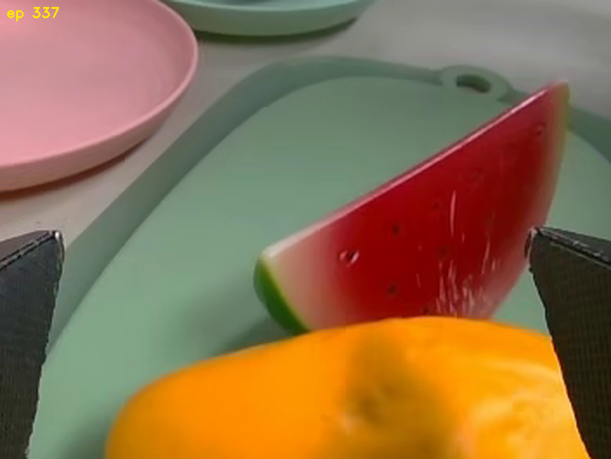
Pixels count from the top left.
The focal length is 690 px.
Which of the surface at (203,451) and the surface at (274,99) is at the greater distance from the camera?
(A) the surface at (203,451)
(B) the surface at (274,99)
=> (B) the surface at (274,99)
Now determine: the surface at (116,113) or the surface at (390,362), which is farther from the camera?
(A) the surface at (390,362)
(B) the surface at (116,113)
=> (B) the surface at (116,113)
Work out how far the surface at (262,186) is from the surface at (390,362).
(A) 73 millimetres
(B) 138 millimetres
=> (B) 138 millimetres
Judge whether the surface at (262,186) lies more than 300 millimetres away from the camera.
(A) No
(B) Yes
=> (A) No
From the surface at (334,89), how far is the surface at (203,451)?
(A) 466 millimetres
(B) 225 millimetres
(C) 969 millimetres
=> (B) 225 millimetres
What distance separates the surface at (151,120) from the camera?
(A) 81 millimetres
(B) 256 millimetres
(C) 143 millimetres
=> (B) 256 millimetres
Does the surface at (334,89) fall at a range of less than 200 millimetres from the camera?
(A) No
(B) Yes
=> (A) No
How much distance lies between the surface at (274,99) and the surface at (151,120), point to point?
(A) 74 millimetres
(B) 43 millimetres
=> (A) 74 millimetres
